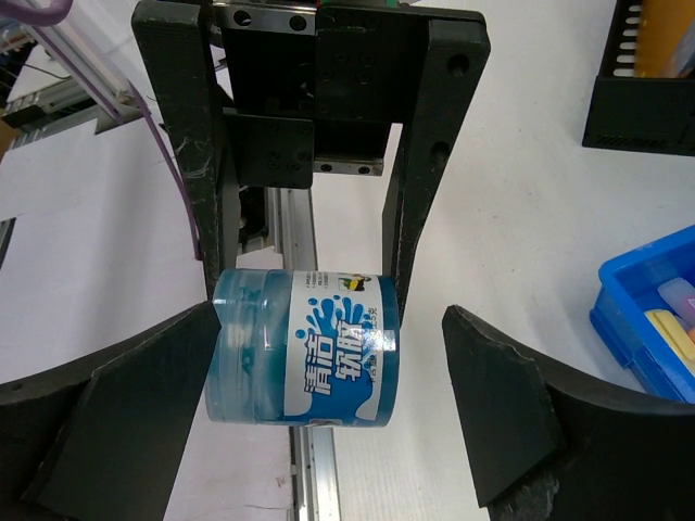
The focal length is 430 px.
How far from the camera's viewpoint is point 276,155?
204 mm

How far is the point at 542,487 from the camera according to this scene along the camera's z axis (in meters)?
0.077

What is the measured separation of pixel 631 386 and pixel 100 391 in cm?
38.5

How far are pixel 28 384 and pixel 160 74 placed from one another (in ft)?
0.361

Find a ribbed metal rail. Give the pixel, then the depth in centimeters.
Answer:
(310,478), 38.3 centimeters

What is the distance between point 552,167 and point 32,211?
2.723ft

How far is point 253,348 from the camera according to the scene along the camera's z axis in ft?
0.498

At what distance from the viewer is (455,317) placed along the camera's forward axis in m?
0.137

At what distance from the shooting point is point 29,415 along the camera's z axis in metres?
0.062

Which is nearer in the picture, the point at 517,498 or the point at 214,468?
the point at 517,498

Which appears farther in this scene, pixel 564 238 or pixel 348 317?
pixel 564 238

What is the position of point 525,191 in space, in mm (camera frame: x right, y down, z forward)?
(191, -81, 456)

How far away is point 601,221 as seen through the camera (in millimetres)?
414

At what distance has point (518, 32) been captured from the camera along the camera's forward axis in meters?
0.583

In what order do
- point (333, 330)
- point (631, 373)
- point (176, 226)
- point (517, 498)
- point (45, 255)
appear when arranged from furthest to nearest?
point (45, 255) > point (176, 226) > point (631, 373) > point (333, 330) > point (517, 498)

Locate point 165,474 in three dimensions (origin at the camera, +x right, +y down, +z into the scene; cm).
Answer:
(-4.7, 5.4, 10.9)

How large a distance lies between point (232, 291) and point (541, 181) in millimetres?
401

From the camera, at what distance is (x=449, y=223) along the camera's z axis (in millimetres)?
466
